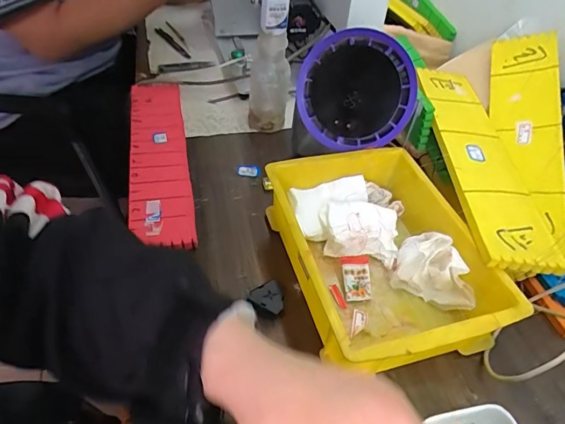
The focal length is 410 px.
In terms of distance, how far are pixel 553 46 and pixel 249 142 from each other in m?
0.444

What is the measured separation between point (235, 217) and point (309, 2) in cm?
43.2

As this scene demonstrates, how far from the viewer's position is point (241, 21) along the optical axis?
2.644 ft

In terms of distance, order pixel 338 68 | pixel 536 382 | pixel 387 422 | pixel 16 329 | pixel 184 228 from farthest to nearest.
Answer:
pixel 338 68 → pixel 184 228 → pixel 536 382 → pixel 16 329 → pixel 387 422

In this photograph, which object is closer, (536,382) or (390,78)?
(536,382)

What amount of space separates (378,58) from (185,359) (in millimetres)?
407

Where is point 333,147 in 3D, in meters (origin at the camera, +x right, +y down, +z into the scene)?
(0.068, -0.086, 0.547)

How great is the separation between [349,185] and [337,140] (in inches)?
2.81

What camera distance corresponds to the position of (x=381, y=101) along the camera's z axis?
497mm

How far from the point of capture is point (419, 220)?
0.472 m

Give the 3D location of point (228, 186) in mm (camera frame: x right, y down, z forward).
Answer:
(-71, -33, 546)

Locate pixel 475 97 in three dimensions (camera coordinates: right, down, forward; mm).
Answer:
(274, -163, 587)

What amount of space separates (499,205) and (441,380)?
188mm

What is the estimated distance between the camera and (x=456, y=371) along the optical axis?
0.389 metres

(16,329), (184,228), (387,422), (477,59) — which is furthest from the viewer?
(477,59)

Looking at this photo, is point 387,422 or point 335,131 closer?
point 387,422

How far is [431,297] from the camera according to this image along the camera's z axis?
1.435 ft

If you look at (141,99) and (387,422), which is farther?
(141,99)

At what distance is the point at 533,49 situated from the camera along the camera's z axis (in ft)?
1.898

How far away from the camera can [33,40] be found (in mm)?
711

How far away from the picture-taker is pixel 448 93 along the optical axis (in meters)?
0.584

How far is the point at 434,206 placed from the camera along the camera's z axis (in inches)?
18.12

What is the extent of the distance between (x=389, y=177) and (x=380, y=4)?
0.308 metres
